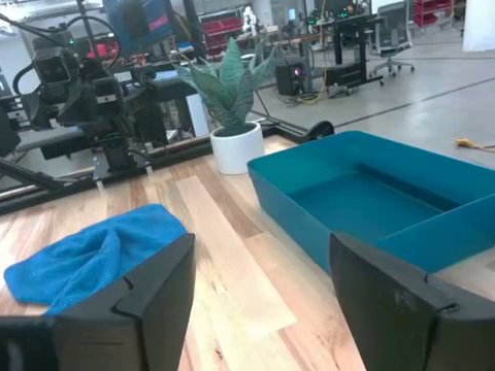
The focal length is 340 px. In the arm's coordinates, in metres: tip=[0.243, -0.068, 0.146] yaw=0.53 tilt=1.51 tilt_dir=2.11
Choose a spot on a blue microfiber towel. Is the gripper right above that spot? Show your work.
Blue microfiber towel: pixel (35, 276)
Going straight down, the gripper lands: below the picture
Gap right in the picture ≈ -0.277 m
Gap up in the picture ≈ 0.238 m
Picture right, in the arm's axes = (cos(yaw), sin(yaw)) = (cos(0.53), sin(0.53)) = (0.863, 0.506)
Picture up, in the arm's axes = (-sin(yaw), cos(yaw)) = (-0.506, 0.863)
Move = gap right × picture right + gap up × picture up = -0.277 × (0.863, 0.506) + 0.238 × (-0.506, 0.863) = (-0.359, 0.065) m
New position = tip + move = (0.243, -0.068) + (-0.359, 0.065) = (-0.116, -0.003) m
Distance to move = √((-0.359)² + 0.065²) = 0.365 m
Lined up (within 0.02 m)? 0.365 ≥ 0.02, so no
